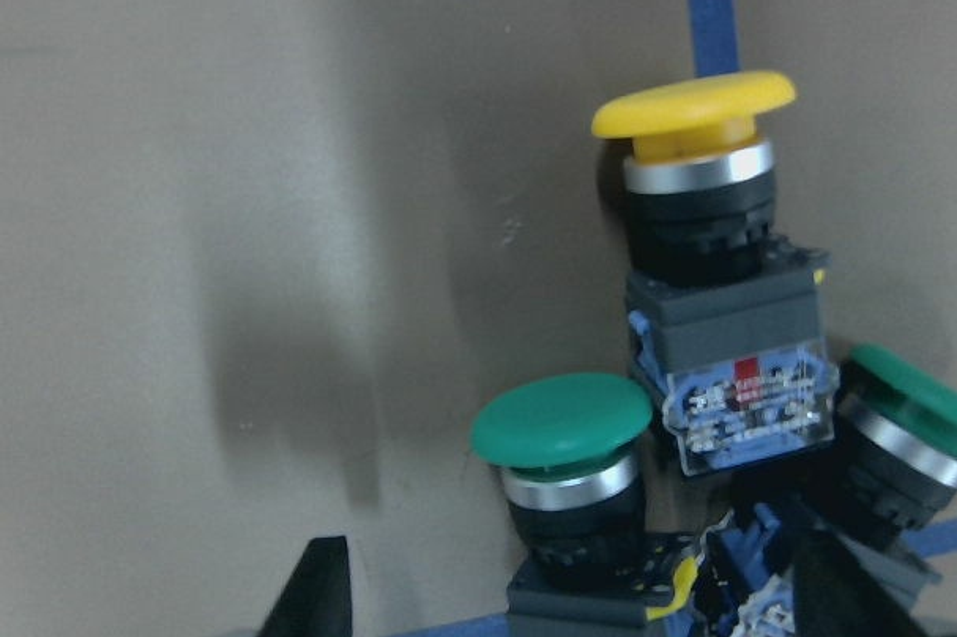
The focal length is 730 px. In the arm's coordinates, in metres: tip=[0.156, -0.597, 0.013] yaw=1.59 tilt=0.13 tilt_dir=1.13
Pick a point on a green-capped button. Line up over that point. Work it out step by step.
Green-capped button: pixel (558, 420)
Spot straight below the gripper: (565, 550)
Error right in the picture ≈ -0.002 m
Error up in the picture ≈ 0.033 m
Picture right, in the arm's axes = (cos(yaw), sin(yaw)) = (cos(1.59), sin(1.59)) = (-0.019, 1.000)
Picture up, in the arm's axes = (-sin(yaw), cos(yaw)) = (-1.000, -0.019)
Move = error right × picture right + error up × picture up = -0.002 × (-0.019, 1.000) + 0.033 × (-1.000, -0.019) = (-0.033, -0.003) m
Target = tip + move = (0.156, -0.597) + (-0.033, -0.003) = (0.123, -0.600) m
Length of the move = √((-0.033)² + (-0.003)²) = 0.033 m
Lined up already (within 0.02 m)? 0.033 ≥ 0.02, so no
